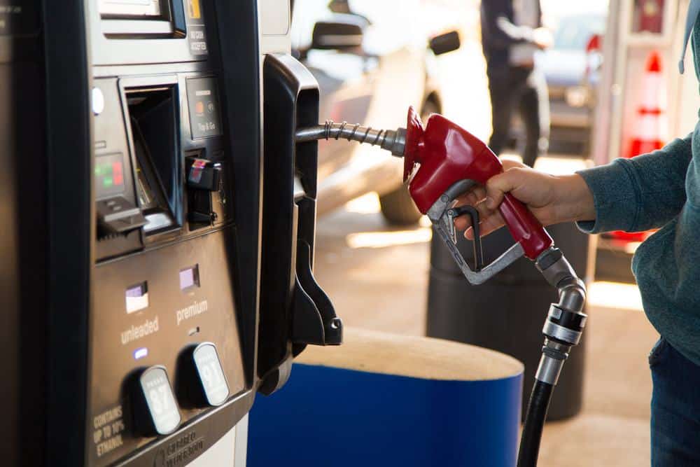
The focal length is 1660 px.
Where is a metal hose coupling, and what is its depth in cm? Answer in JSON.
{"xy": [561, 314], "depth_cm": 248.9}
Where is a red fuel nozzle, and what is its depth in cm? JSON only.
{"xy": [457, 166], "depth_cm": 243.0}
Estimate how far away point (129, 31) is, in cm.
210.0
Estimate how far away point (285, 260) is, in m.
2.381
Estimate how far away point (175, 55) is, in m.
2.186
